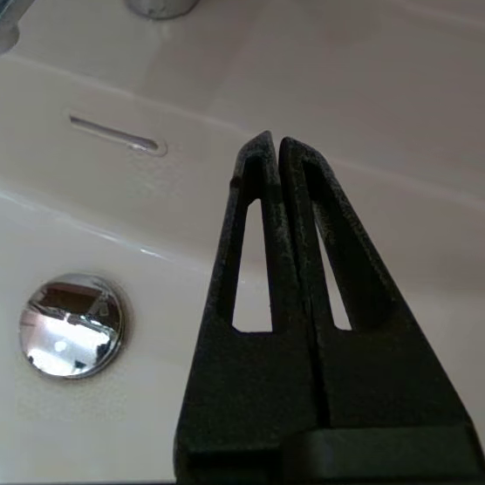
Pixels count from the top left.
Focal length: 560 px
Query: To centre the chrome drain plug in view, should the wrist camera pan left or right?
Result: left
Query: Is the pixel column number of the chrome drain plug higher than that of the image's centre column?
Result: no
